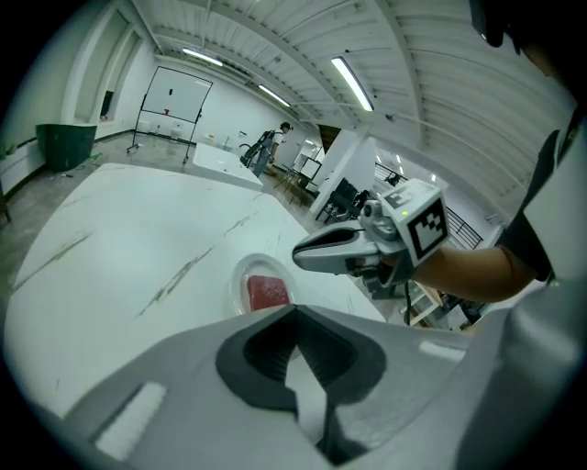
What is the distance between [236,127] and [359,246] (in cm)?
574.7

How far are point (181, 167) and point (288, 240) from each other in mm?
3017

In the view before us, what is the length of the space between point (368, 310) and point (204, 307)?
38.7 centimetres

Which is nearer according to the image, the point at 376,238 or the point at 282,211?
the point at 376,238

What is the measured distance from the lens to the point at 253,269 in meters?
0.252

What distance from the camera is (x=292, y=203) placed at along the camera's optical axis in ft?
11.910

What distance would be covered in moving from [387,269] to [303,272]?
0.214 meters

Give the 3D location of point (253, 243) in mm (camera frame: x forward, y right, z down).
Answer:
(326, -101, 21)

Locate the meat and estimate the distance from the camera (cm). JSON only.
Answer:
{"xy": [268, 291], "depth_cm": 21.1}

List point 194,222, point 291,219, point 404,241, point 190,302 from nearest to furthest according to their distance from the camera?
point 404,241 → point 190,302 → point 194,222 → point 291,219

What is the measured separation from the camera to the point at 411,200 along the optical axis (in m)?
0.125

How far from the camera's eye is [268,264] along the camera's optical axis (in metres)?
0.280

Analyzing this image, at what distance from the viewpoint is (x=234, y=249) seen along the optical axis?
0.909ft

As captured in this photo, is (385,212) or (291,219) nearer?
(385,212)

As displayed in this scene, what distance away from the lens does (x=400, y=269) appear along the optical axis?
0.437ft

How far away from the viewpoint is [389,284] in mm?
143

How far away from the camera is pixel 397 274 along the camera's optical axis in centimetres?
13.6

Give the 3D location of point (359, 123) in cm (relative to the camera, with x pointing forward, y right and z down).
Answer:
(295.3, 172.3, -302.6)
